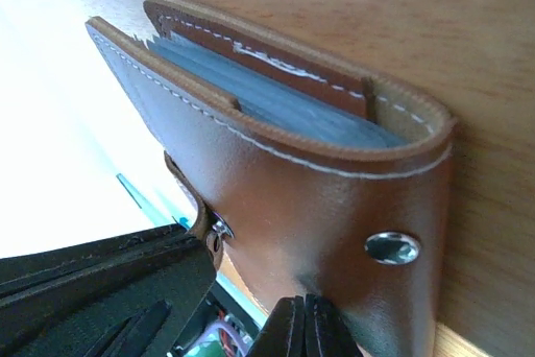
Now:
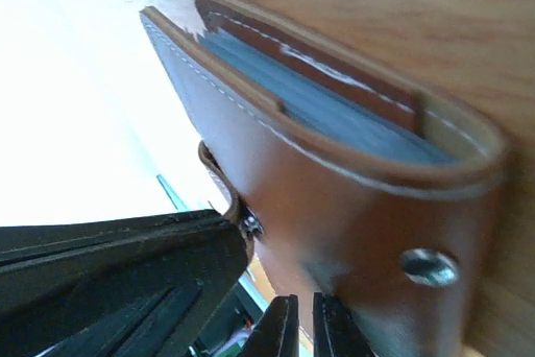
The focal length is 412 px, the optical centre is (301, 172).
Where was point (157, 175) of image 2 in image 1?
[117, 175]
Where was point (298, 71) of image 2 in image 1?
moved
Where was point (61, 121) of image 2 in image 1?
[2, 125]
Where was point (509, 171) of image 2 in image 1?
on the gripper
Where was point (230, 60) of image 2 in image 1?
moved
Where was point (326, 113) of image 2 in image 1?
moved
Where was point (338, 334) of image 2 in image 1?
on the gripper
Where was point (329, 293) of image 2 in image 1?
on the gripper
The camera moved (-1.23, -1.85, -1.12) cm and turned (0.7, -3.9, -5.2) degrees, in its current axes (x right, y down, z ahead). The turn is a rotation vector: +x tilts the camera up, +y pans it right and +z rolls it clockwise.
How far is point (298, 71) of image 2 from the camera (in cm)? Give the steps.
Same point in image 1: it moved, so can't triangulate
Estimated depth: about 6.2 cm
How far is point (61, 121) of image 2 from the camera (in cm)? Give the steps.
Same point in image 1: (2, 125)
Lens distortion: small
With the camera's turn undone = (2, 125) rotated by (-0.7, 3.9, 5.2) degrees = (48, 108)
Shift in x = 48 - 61 = -13 px
Pixels from centre = 48 - 301 = -253 px
Depth = (focal length * move right - pixels from centre * move ahead) / shift = (412 * (-1.23) - (-253) * (-1.12)) / (-13) = (-506.76 - 283.36) / (-13) = -790.12 / (-13) = 60.8 cm
